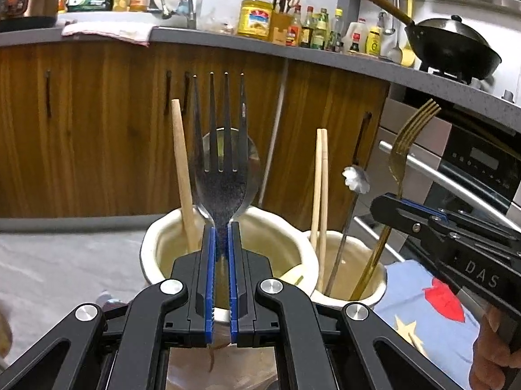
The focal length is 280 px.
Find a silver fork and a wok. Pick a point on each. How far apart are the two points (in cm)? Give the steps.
Silver fork: pixel (221, 188), depth: about 14.4 cm
Wok: pixel (445, 44), depth: about 54.0 cm
Offset across the image: about 73.4 cm
Depth offset = 54.0 - 14.4 = 39.6 cm
Straight-line distance = sqrt(offset across the image^2 + depth offset^2) = sqrt(73.4^2 + 39.6^2) = 83.4 cm
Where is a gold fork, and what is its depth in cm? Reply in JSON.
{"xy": [398, 150], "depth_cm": 16.0}
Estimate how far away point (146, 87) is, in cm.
86.1
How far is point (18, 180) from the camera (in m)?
0.82
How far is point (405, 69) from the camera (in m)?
0.49
